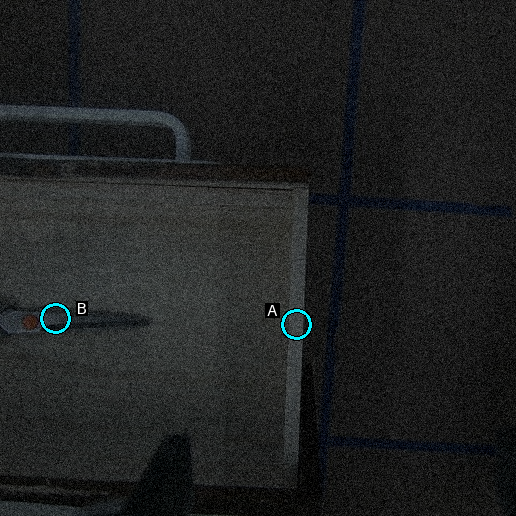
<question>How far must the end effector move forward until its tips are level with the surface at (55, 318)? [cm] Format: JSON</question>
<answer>{"result_cm": 19.1}</answer>
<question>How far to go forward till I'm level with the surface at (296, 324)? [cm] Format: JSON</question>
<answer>{"result_cm": 15.1}</answer>
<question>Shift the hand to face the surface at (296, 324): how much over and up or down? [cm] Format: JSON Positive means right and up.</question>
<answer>{"right_cm": -1.7, "up_cm": 0.4}</answer>
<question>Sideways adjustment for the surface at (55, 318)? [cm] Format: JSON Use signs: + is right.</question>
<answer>{"right_cm": -18.7}</answer>
